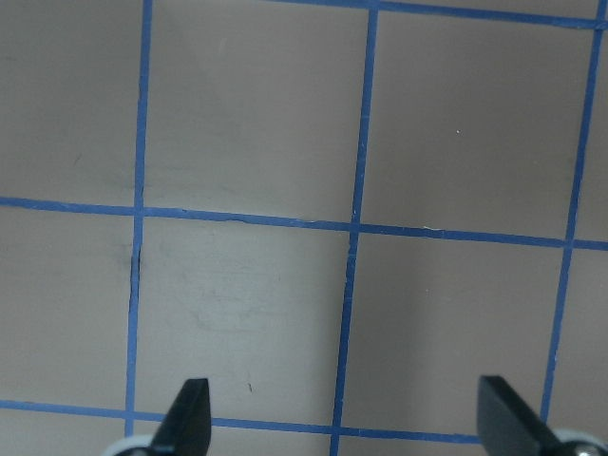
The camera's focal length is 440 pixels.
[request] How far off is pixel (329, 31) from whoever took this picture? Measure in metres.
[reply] 0.470 meters
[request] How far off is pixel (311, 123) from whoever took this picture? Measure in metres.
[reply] 0.479 meters
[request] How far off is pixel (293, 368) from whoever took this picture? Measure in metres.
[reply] 0.506 meters
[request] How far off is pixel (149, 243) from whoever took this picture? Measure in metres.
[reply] 0.491 meters
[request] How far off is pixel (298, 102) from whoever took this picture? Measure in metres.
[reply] 0.477 meters
